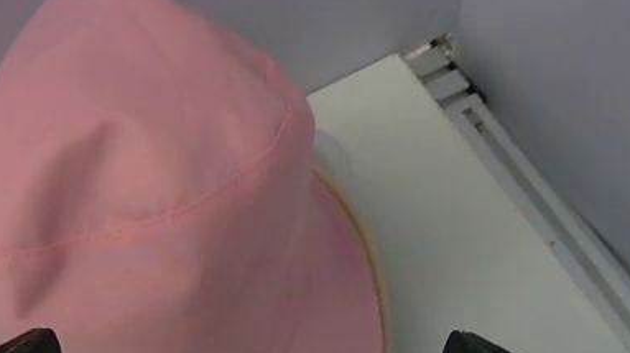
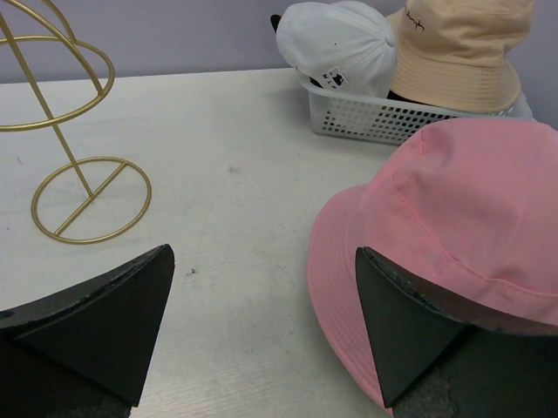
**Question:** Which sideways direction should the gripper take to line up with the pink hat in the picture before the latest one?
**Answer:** left

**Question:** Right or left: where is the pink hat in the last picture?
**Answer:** right

